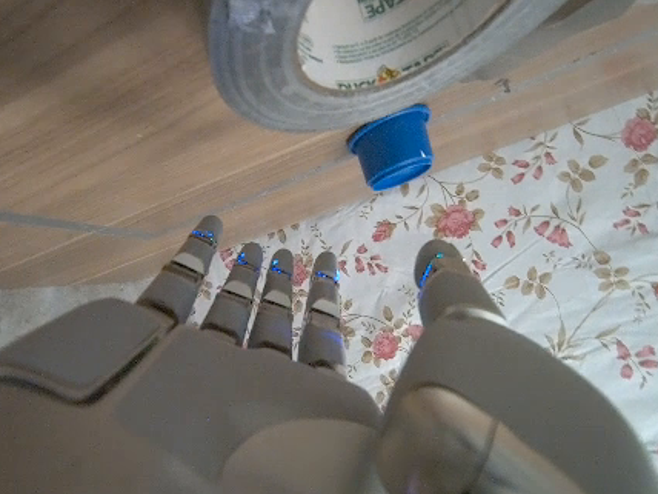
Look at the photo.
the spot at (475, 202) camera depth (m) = 0.64
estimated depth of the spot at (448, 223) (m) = 0.65
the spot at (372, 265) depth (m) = 0.66
